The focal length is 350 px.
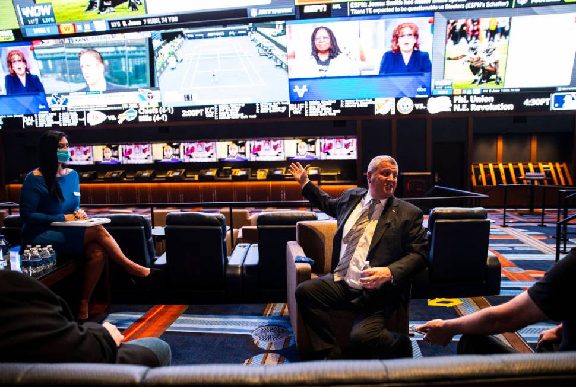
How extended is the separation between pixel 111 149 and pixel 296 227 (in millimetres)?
9244

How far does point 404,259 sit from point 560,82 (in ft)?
26.2

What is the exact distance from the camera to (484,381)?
0.81m

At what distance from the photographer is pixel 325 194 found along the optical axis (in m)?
2.97

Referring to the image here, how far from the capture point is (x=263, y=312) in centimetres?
315

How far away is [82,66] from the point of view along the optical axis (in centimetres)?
846

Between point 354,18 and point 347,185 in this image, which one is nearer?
point 354,18

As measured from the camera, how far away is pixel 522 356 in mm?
846

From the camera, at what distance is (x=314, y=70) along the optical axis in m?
7.88

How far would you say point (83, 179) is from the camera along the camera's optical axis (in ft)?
34.0

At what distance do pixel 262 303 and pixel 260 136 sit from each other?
7108 millimetres

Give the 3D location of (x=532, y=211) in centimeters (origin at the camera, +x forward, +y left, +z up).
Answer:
(827, -571, -42)

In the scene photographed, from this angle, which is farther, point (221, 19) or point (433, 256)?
point (221, 19)

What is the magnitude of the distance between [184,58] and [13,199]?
7107 mm

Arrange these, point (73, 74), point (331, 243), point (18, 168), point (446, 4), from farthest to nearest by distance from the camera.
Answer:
point (18, 168), point (73, 74), point (446, 4), point (331, 243)

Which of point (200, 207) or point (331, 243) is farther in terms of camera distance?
point (200, 207)

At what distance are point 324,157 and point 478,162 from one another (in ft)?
13.8

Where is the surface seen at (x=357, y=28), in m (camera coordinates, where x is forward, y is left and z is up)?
(7.51, -1.48, 3.51)

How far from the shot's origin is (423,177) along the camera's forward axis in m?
8.80

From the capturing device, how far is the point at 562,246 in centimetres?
536

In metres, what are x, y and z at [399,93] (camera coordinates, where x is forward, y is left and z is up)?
(8.00, -2.52, 2.25)

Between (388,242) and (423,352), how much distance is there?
2.70ft

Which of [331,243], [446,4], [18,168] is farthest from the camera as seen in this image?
[18,168]
